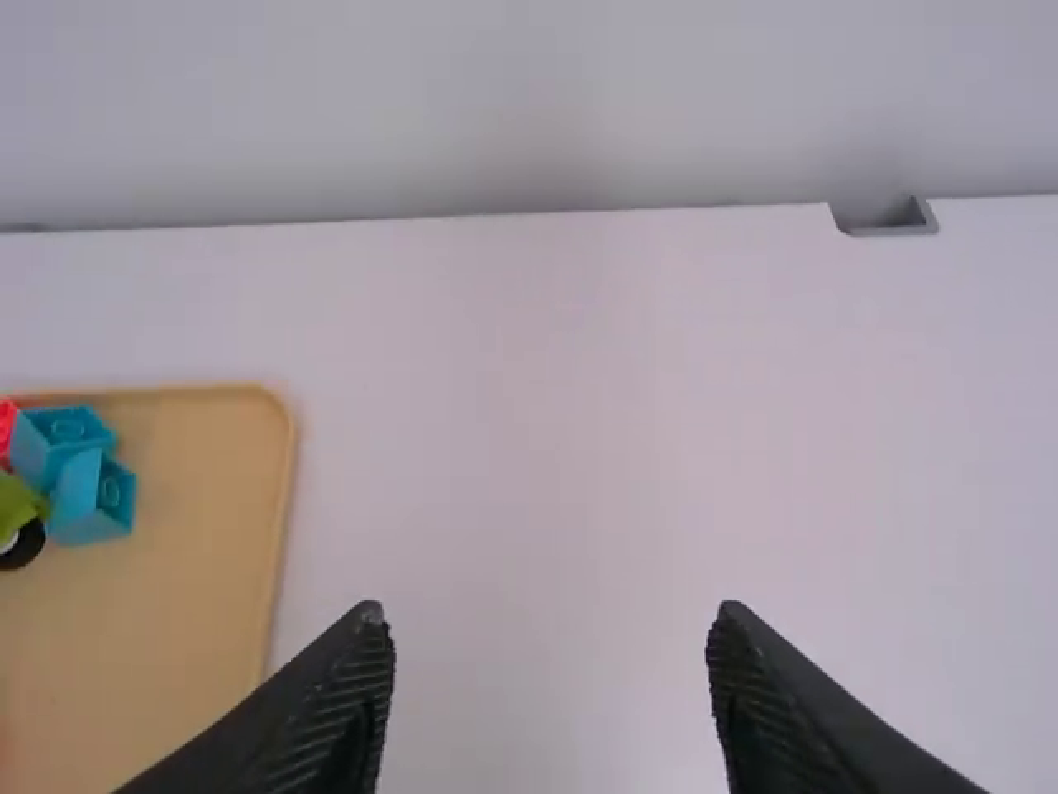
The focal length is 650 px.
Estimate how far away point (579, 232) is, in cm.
41.1
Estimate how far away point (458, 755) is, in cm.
26.4
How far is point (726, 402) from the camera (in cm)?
34.8
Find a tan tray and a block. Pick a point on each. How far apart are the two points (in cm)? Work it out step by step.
Tan tray: at (134, 637), depth ≈ 28.3 cm
Block: at (93, 497), depth ≈ 28.9 cm
Difference in the image plane ≈ 6.5 cm
Depth difference = 28.9 − 28.3 = 0.6 cm
Total distance = √(difference in the image plane² + depth difference²) = √(6.5² + 0.6²) = 6.5 cm
